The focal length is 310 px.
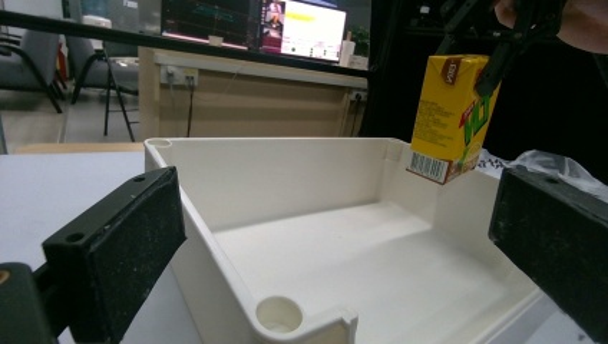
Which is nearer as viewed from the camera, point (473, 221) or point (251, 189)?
point (251, 189)

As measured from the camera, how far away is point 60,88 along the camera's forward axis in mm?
2761

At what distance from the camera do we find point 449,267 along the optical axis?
0.954 ft

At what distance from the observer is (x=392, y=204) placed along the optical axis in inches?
15.51

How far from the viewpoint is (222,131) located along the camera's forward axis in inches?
63.37

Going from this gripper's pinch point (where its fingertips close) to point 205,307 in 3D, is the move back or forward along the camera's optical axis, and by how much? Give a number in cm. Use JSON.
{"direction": "forward", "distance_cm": 4.4}

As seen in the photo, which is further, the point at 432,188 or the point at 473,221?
the point at 432,188

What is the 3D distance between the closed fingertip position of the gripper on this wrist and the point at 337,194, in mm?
253

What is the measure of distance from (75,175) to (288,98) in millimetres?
1443

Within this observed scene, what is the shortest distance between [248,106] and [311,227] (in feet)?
4.587

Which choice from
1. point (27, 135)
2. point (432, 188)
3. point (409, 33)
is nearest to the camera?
point (432, 188)

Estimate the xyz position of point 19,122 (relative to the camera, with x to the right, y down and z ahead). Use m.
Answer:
(-1.999, -0.350, 2.169)

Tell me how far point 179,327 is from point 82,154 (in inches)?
12.25

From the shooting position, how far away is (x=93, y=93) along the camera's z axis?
3.131 metres

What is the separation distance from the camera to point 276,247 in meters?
0.277

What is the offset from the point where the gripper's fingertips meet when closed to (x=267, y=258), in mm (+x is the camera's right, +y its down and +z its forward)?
(-41, 71, 150)

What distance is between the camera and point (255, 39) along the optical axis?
190.3 centimetres

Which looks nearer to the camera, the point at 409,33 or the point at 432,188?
the point at 432,188

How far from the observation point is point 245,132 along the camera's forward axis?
1.668 metres

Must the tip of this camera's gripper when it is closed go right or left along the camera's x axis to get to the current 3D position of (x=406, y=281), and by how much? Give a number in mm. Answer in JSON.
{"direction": "right", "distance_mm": 77}

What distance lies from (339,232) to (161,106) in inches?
54.63

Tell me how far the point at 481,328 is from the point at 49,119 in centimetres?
294.0

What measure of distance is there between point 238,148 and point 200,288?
0.460ft

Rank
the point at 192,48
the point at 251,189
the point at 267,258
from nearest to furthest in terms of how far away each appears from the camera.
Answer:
the point at 267,258
the point at 251,189
the point at 192,48

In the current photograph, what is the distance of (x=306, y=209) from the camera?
339 millimetres

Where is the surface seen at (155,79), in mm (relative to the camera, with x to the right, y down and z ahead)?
(-672, -420, 1401)

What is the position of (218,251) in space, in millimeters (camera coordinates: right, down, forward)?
(-36, 33, 131)
